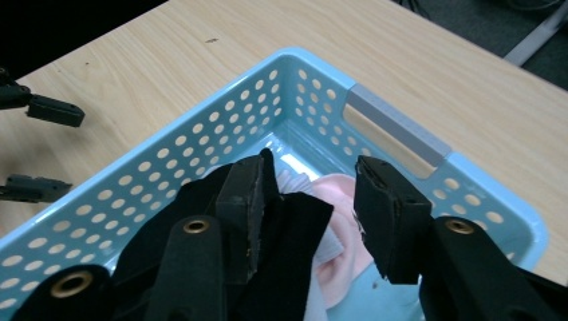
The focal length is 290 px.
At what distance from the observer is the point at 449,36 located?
353 millimetres

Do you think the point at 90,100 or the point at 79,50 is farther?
the point at 79,50

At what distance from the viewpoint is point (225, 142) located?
0.248m

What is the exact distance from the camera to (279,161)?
0.906ft

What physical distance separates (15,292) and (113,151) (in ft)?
0.456

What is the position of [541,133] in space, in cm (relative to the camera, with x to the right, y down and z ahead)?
(25.4, -2.7, 28.5)

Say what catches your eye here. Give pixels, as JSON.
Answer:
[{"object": "pink fabric", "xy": [338, 221]}]

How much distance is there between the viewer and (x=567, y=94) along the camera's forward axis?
1.007 feet

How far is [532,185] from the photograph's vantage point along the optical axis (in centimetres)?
25.9

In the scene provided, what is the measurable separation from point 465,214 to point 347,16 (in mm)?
291

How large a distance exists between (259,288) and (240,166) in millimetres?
102

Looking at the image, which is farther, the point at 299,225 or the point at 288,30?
the point at 288,30

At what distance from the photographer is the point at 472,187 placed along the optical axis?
0.582 ft

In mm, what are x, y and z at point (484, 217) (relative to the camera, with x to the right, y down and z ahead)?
(126, 36, 182)

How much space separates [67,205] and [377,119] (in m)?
0.207

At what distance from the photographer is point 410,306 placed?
21.4 centimetres

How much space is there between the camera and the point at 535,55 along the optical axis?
1170 mm

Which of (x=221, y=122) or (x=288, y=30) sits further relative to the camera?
(x=288, y=30)
